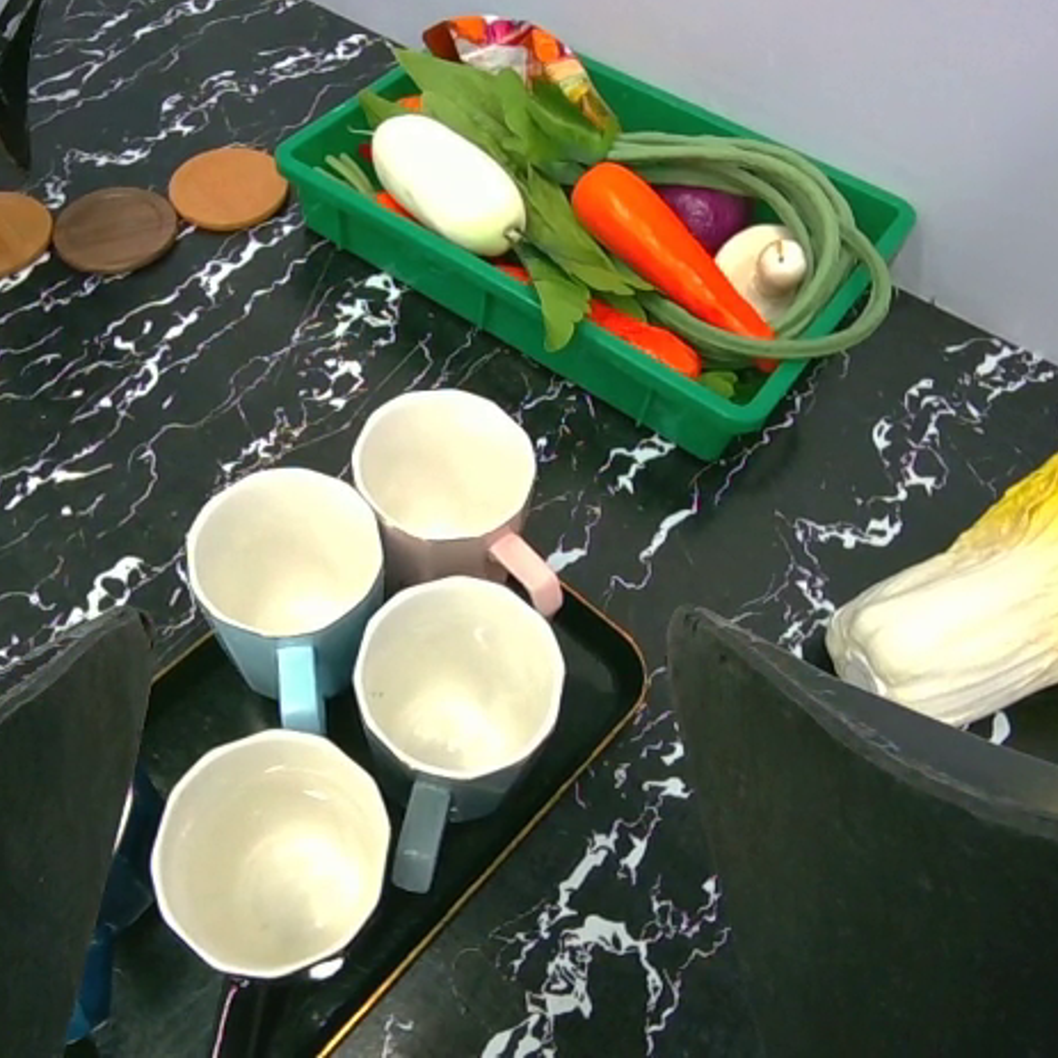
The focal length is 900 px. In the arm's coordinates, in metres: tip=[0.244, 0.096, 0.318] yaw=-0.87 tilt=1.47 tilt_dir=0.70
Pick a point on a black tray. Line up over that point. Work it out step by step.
Black tray: pixel (167, 990)
Going straight down, the gripper lands at: (404, 947)
Error right in the picture ≈ -0.103 m
Error up in the picture ≈ -0.018 m
Picture right, in the arm's axes = (cos(yaw), sin(yaw)) = (cos(-0.87), sin(-0.87)) = (0.645, -0.764)
Picture up, in the arm's axes = (-sin(yaw), cos(yaw)) = (0.764, 0.645)
Move = error right * picture right + error up * picture up = -0.103 * (0.645, -0.764) + (-0.018) * (0.764, 0.645) = (-0.080, 0.067) m
New position = tip + move = (0.244, 0.096) + (-0.080, 0.067) = (0.164, 0.163) m
Length of the move = sqrt((-0.080)^2 + 0.067^2) = 0.104 m
Already lined up (within 0.02 m)? 0.104 >= 0.02, so no
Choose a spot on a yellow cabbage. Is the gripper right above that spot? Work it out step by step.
Yellow cabbage: pixel (1031, 606)
Going straight down, the gripper lands at: (404, 947)
Error right in the picture ≈ 0.294 m
Error up in the picture ≈ 0.134 m
Picture right, in the arm's axes = (cos(yaw), sin(yaw)) = (cos(-0.87), sin(-0.87)) = (0.645, -0.764)
Picture up, in the arm's axes = (-sin(yaw), cos(yaw)) = (0.764, 0.645)
Move = error right * picture right + error up * picture up = 0.294 * (0.645, -0.764) + 0.134 * (0.764, 0.645) = (0.292, -0.138) m
New position = tip + move = (0.244, 0.096) + (0.292, -0.138) = (0.536, -0.042) m
Length of the move = sqrt(0.292^2 + (-0.138)^2) = 0.323 m
Lined up (within 0.02 m)? 0.323 >= 0.02, so no
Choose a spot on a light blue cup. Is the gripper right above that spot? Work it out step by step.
Light blue cup: pixel (284, 549)
Going straight down, the gripper lands at: (404, 947)
Error right in the picture ≈ -0.055 m
Error up in the picture ≈ 0.150 m
Picture right, in the arm's axes = (cos(yaw), sin(yaw)) = (cos(-0.87), sin(-0.87)) = (0.645, -0.764)
Picture up, in the arm's axes = (-sin(yaw), cos(yaw)) = (0.764, 0.645)
Move = error right * picture right + error up * picture up = -0.055 * (0.645, -0.764) + 0.150 * (0.764, 0.645) = (0.079, 0.139) m
New position = tip + move = (0.244, 0.096) + (0.079, 0.139) = (0.323, 0.235) m
Length of the move = sqrt(0.079^2 + 0.139^2) = 0.160 m
Lined up (within 0.02 m)? 0.160 >= 0.02, so no
